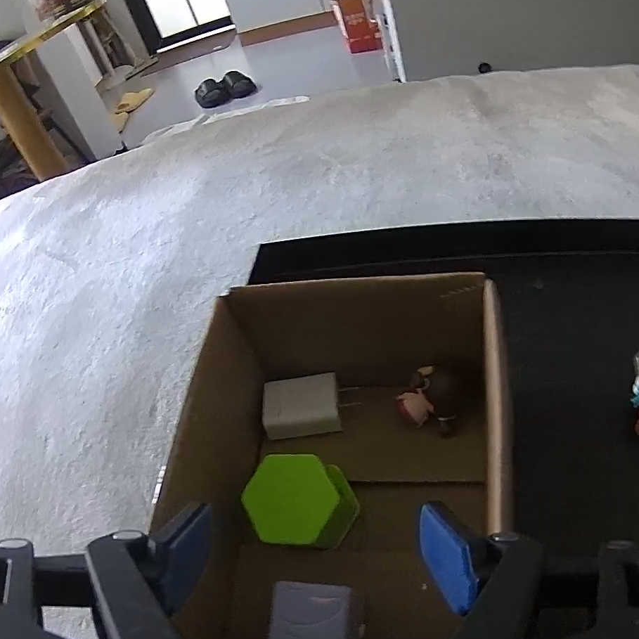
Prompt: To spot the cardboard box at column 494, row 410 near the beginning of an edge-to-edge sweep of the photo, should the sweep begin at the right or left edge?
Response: Right.

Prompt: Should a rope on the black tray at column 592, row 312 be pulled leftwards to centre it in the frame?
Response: Yes.

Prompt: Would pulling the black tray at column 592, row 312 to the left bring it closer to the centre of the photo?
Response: Yes.

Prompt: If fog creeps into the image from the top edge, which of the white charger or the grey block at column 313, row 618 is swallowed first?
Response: The white charger.

